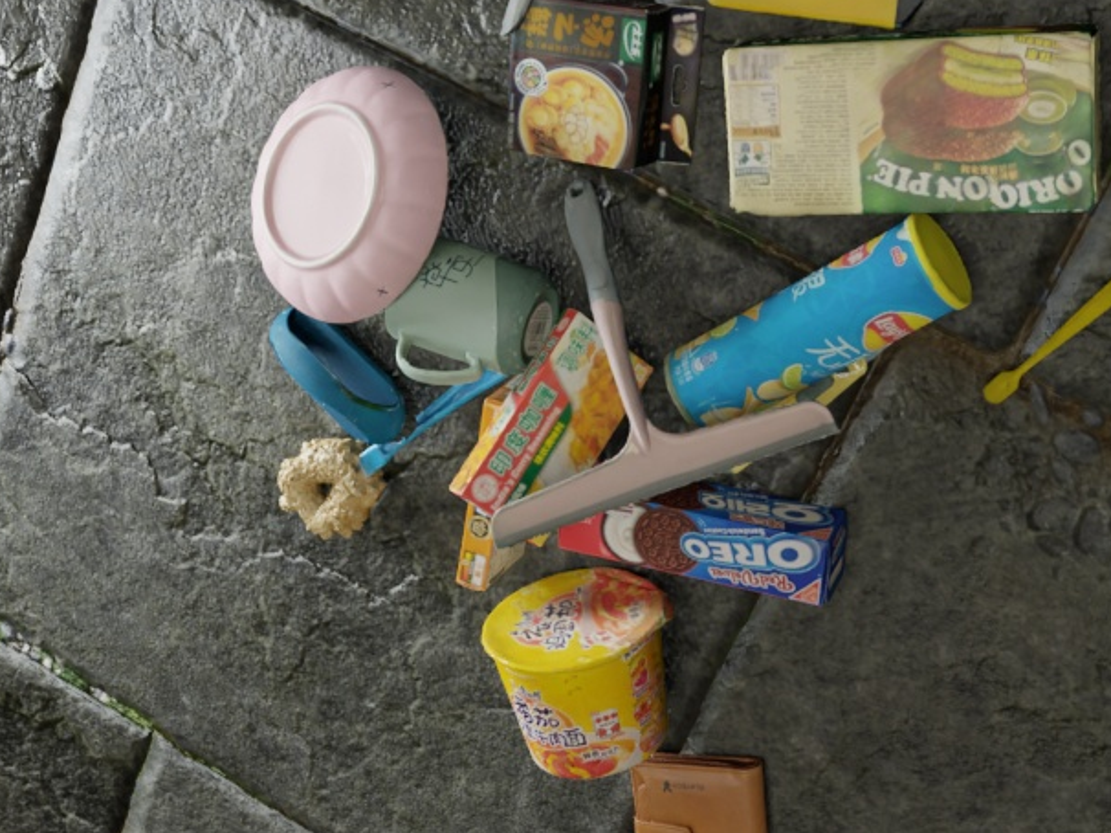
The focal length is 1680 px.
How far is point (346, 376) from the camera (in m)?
1.253
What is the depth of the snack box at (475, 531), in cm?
127.0
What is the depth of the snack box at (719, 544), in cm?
123.5
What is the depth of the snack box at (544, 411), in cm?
121.0
